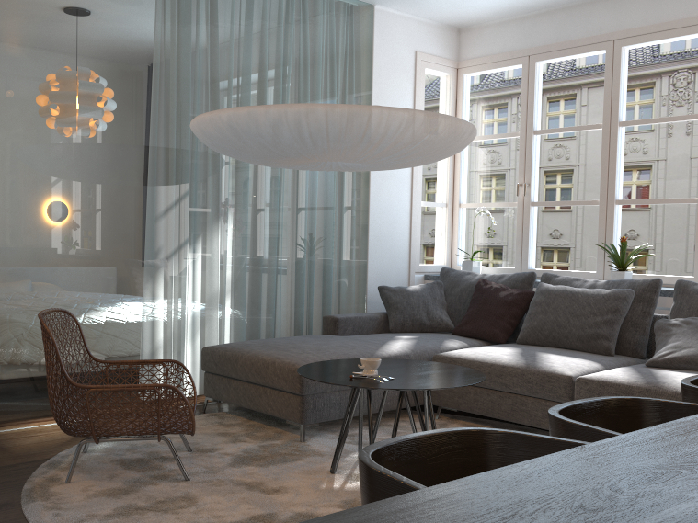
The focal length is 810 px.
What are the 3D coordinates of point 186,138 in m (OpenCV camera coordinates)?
(-1.00, -0.75, 4.98)

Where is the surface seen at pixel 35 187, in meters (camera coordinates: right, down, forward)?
(-1.69, -0.40, 4.36)

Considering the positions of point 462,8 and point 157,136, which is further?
point 462,8

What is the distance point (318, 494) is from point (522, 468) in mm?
2076

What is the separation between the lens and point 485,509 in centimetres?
115

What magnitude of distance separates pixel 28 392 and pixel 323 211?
234 cm

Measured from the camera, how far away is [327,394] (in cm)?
430

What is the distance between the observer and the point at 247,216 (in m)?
5.31

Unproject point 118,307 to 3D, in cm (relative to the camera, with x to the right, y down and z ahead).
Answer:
(-135, 27, 471)

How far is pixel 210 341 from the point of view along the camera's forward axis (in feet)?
16.9

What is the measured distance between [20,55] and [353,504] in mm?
2902

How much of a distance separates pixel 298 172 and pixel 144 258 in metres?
1.30

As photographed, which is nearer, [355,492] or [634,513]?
[634,513]

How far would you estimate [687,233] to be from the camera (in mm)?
59428

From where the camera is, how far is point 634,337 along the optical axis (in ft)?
15.5

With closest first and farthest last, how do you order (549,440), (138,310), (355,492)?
(549,440)
(355,492)
(138,310)

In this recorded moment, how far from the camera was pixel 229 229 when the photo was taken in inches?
205

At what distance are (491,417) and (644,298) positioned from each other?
1.15 meters

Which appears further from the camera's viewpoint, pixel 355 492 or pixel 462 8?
pixel 462 8

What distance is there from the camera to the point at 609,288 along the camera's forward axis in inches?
196

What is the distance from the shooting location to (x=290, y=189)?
5.54 m

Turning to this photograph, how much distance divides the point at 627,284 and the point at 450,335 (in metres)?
1.18

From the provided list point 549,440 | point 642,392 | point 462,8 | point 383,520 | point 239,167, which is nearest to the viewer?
point 383,520
